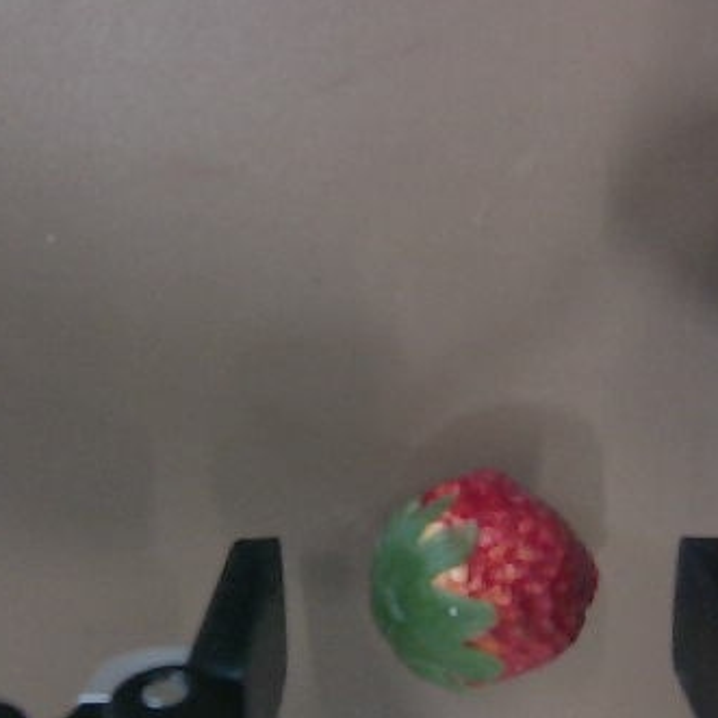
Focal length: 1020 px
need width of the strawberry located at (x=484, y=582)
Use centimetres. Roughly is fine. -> 3 centimeters wide.
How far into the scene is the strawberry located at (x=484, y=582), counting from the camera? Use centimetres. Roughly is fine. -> That's 14 centimeters.
